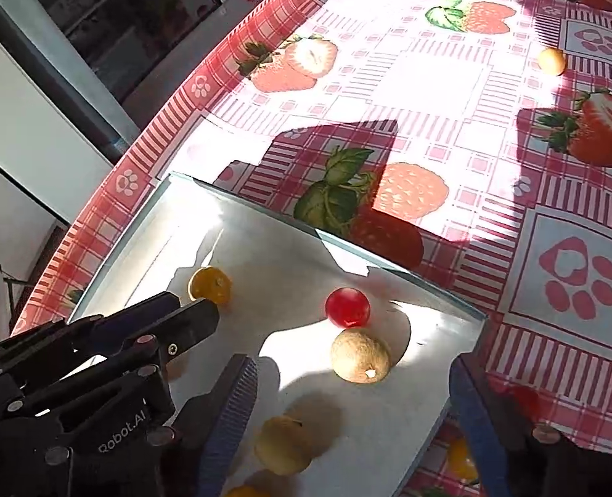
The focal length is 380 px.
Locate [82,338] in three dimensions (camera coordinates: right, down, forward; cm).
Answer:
(-11.1, 4.2, 15.9)

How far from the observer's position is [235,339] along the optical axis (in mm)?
201

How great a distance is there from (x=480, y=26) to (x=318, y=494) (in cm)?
37.2

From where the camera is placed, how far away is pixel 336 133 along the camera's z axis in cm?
25.5

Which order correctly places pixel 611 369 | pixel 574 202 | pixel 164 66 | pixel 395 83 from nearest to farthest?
pixel 611 369 → pixel 574 202 → pixel 395 83 → pixel 164 66

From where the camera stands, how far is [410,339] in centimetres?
17.1

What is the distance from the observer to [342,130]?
254 mm

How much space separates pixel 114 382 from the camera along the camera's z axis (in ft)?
0.356

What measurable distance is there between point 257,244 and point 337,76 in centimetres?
16.1

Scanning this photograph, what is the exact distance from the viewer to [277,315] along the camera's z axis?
200 mm

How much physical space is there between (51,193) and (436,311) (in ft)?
4.647

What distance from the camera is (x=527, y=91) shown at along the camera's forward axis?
0.222 m

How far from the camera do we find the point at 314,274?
0.668 ft

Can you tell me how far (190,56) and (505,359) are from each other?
1846mm

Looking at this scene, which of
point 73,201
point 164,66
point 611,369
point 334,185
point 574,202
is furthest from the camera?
point 164,66

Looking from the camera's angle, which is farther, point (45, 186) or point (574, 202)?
point (45, 186)

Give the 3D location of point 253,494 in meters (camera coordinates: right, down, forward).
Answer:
(-0.027, 0.111, 0.146)

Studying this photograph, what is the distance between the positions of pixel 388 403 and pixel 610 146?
21.1cm

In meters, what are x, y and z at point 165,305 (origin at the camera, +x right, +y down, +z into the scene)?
(-0.075, 0.030, 0.191)

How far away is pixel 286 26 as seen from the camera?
12.40 inches

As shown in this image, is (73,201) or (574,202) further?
(73,201)

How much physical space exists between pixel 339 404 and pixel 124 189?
20.6cm
